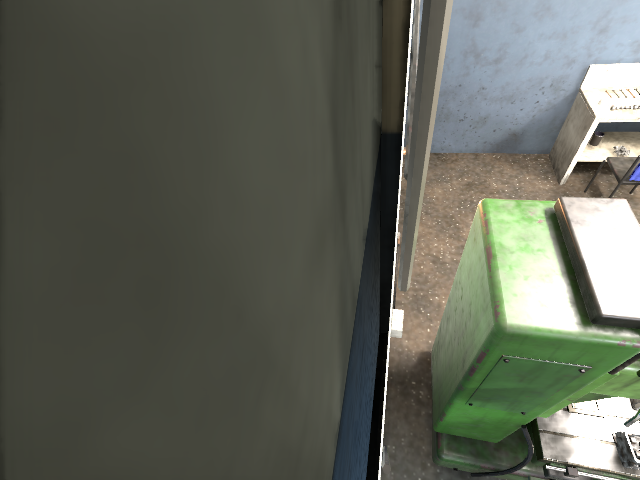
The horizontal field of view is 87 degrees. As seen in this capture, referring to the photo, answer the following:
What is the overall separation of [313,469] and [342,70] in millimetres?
615

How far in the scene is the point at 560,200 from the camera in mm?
1252

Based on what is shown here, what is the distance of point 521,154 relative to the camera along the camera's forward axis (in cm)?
435.7

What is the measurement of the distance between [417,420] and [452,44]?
365.1cm

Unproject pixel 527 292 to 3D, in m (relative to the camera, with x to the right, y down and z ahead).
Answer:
(0.679, 0.172, 1.099)

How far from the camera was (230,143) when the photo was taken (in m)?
0.200

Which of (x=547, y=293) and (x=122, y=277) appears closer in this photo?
(x=122, y=277)

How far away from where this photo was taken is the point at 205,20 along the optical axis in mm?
167

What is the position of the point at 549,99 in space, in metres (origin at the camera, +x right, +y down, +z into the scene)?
(2.589, -1.585, 3.790)

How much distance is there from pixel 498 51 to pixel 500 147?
1235mm

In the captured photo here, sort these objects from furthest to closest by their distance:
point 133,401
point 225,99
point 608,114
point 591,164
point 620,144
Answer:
point 591,164, point 620,144, point 608,114, point 225,99, point 133,401

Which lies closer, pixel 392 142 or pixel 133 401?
pixel 133 401

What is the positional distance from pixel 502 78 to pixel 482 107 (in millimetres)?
365

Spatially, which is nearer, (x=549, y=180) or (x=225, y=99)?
(x=225, y=99)

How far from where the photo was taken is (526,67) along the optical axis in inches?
141.19

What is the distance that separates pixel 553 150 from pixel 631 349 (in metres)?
3.991

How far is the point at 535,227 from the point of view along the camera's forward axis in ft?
4.128

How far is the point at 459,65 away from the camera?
3.698 meters

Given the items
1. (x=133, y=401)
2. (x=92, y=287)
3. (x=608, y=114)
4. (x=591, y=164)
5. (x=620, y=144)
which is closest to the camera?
(x=92, y=287)

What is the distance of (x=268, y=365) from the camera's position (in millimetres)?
289

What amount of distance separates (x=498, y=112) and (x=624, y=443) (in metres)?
3.480

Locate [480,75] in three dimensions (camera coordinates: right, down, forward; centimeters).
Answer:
(178.4, -182.9, 373.6)

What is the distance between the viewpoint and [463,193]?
4054mm
